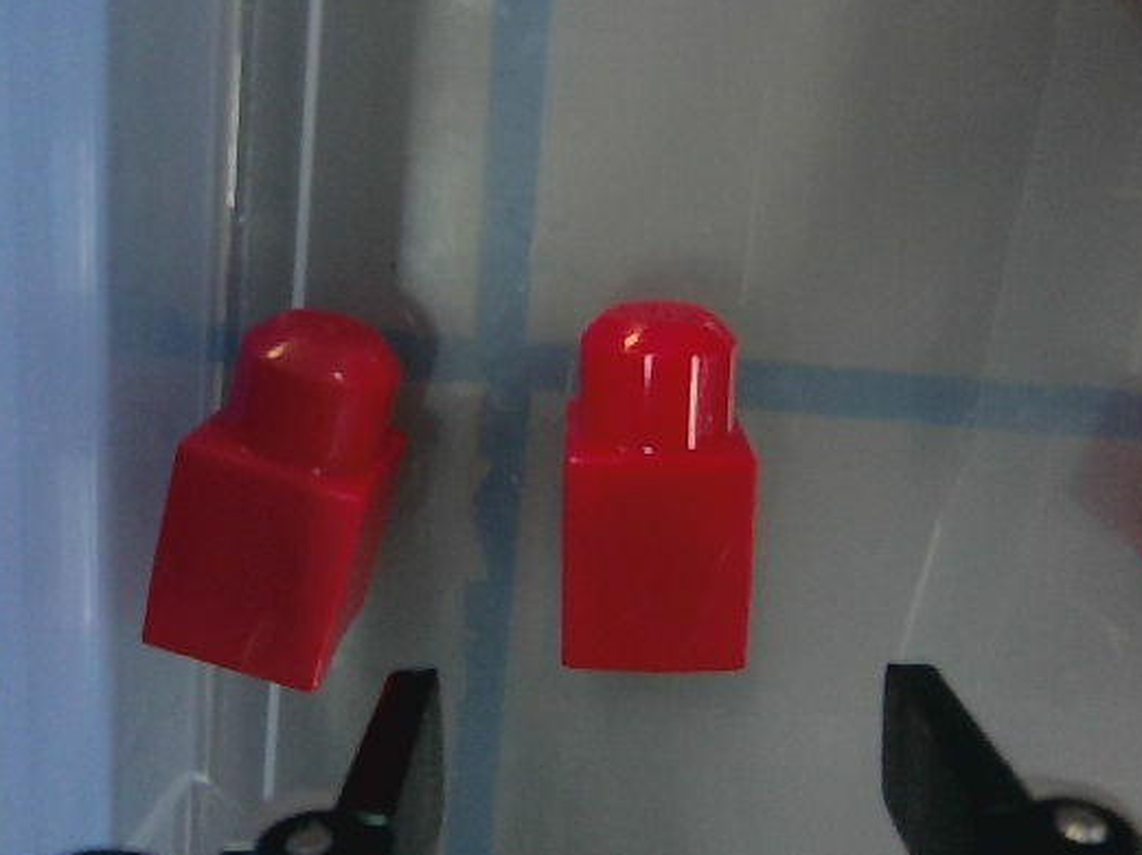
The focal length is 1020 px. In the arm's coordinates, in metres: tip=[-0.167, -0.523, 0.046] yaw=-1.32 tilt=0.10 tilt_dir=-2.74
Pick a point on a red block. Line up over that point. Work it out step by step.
Red block: at (283, 481)
Spot straight below the gripper: (655, 692)
Offset right in the image ~ -0.058 m
Offset up in the image ~ 0.037 m
Image right, in the arm's axes = (cos(yaw), sin(yaw)) = (cos(-1.32), sin(-1.32)) = (0.248, -0.969)
Image up, in the arm's axes = (-sin(yaw), cos(yaw)) = (0.969, 0.248)
Move = offset right * image right + offset up * image up = -0.058 * (0.248, -0.969) + 0.037 * (0.969, 0.248) = (0.021, 0.065) m
Target = tip + move = (-0.167, -0.523) + (0.021, 0.065) = (-0.146, -0.458) m
Distance to move = sqrt(0.021**2 + 0.065**2) = 0.068 m
Lined up to begin with (within 0.02 m)? 0.068 >= 0.02, so no
